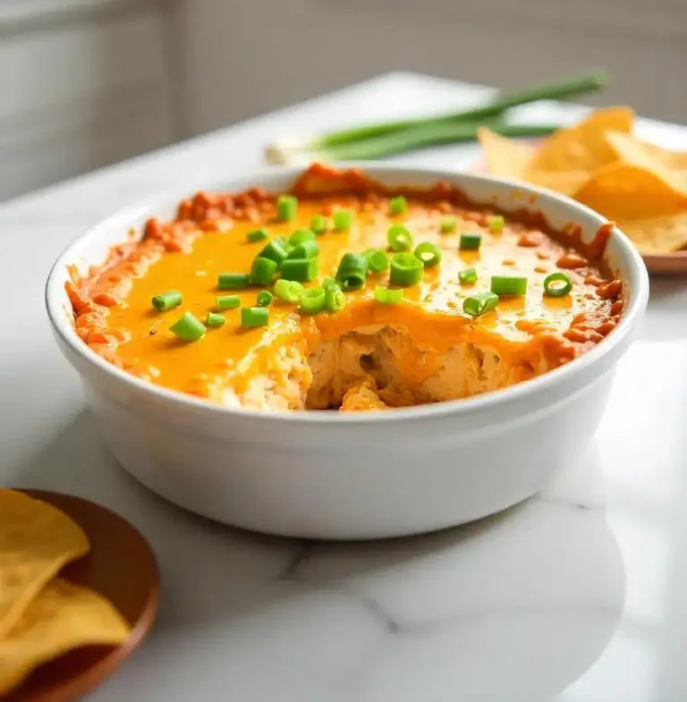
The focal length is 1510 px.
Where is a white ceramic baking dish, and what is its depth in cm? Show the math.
Position in the image: (354, 445)
Edges: (104, 427), (605, 396)
Size in the image = sqrt((605 - 104)**2 + (427 - 396)**2) = 502 px
Real size ~ 15.6 cm
Distance from the camera = focal length * real size / size in the image = 1510 * 15.6 / 502 = 46.9 cm
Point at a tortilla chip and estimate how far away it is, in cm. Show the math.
Position in the image: (582, 143)
Edges: (524, 174), (633, 114)
Size in the image = sqrt((633 - 524)**2 + (174 - 114)**2) = 124 px
Real size ~ 5.9 cm
Distance from the camera = focal length * real size / size in the image = 1510 * 5.9 / 124 = 71.8 cm
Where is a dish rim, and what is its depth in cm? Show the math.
Position in the image: (322, 416)
Edges: (49, 308), (644, 308)
Size in the image = 644 - 49 = 595 px
Real size ~ 18.9 cm
Distance from the camera = focal length * real size / size in the image = 1510 * 18.9 / 595 = 48.0 cm
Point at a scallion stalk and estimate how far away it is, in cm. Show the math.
Position in the image: (462, 116)
Edges: (266, 156), (606, 79)
Size in the image = sqrt((606 - 266)**2 + (156 - 79)**2) = 349 px
Real size ~ 18.8 cm
Distance from the camera = focal length * real size / size in the image = 1510 * 18.8 / 349 = 81.3 cm
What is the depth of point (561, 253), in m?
0.602
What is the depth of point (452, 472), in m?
0.466
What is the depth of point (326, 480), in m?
0.461
